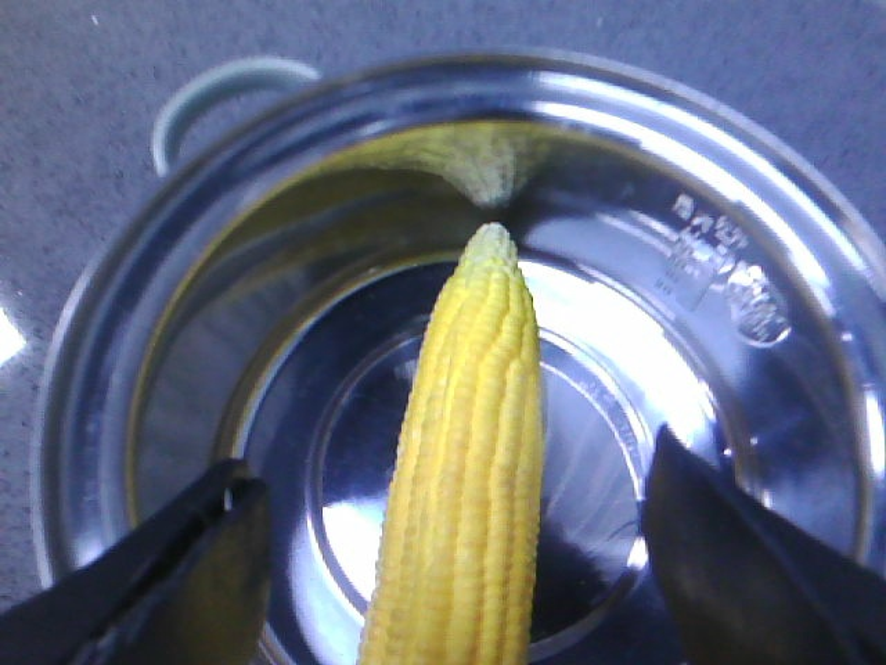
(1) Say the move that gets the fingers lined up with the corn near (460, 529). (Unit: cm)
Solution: right 0.3cm and down 5.8cm
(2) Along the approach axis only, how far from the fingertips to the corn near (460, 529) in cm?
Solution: roughly 6.8cm
